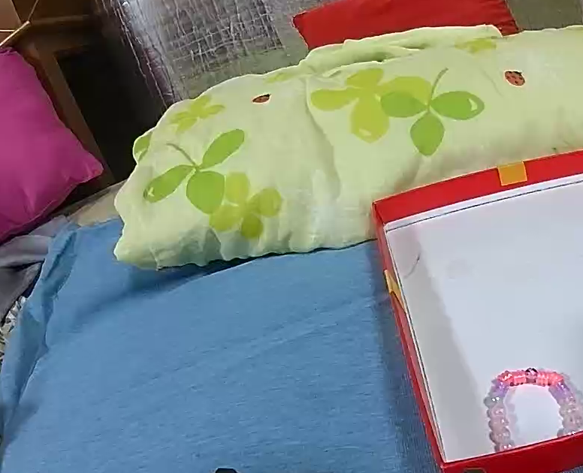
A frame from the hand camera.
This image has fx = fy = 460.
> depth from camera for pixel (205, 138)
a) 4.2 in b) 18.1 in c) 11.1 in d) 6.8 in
b) 18.1 in
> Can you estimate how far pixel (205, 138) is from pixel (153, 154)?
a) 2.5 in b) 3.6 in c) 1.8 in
a) 2.5 in
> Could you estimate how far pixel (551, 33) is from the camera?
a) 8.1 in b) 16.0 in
b) 16.0 in
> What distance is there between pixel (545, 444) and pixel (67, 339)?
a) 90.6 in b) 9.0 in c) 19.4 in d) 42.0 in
c) 19.4 in
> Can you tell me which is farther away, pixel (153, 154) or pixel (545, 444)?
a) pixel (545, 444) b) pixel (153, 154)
b) pixel (153, 154)
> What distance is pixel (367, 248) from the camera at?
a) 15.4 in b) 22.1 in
a) 15.4 in
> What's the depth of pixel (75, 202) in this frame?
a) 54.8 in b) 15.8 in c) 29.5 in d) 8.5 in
c) 29.5 in
